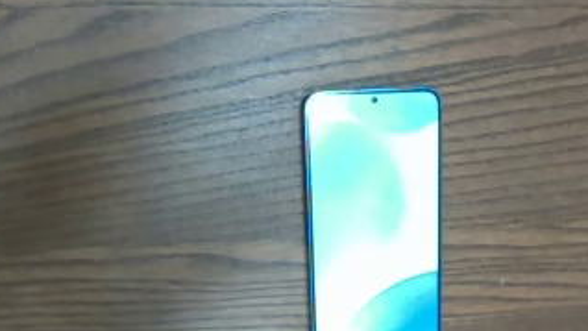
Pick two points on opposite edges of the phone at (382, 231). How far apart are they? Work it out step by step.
Physical span ≈ 7.5 cm
Edge pixels: (306, 234), (440, 230)
Span in pixels = √((440 − 306)² + (234 − 230)²) = 134 px
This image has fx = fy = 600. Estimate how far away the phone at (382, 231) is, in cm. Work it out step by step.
Depth = focal length × physical span / span in pixels = 600 × 7.5 / 134 = 33.6 cm
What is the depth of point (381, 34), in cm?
32.0
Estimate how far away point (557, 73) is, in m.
0.34
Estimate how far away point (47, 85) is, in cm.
29.6
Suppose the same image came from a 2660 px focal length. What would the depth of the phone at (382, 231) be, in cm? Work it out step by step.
Depth = focal length × physical span / span in pixels = 2660 × 7.5 / 134 = 148.9 cm
